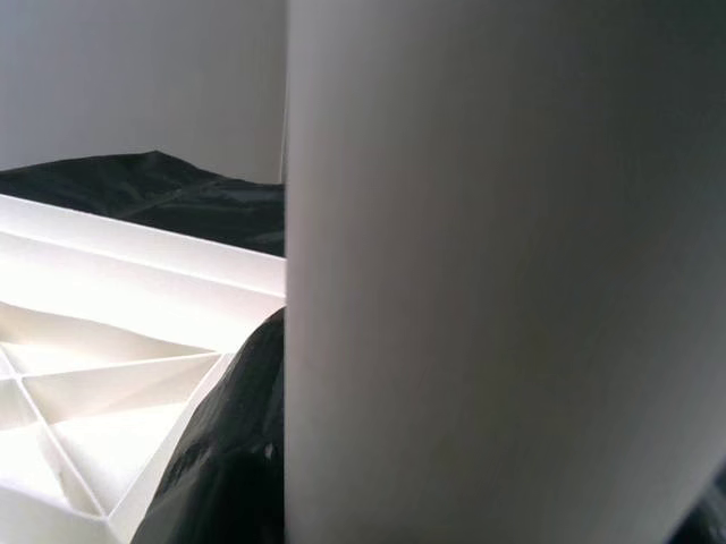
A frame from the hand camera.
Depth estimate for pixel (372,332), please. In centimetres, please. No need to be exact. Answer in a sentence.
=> I'd estimate 6cm.
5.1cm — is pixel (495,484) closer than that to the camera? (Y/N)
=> N
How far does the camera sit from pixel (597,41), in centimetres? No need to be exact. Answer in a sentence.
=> It's about 5cm away.
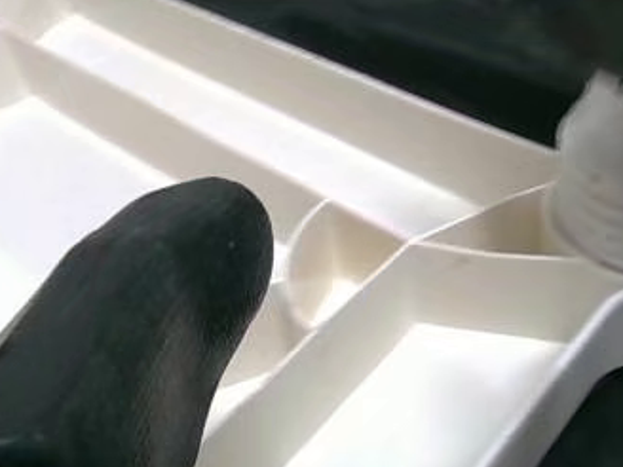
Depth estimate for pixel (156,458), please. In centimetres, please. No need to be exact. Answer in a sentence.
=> I'd estimate 7cm.
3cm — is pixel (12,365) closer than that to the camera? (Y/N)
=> N
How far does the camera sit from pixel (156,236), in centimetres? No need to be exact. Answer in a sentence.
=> It's about 8cm away.
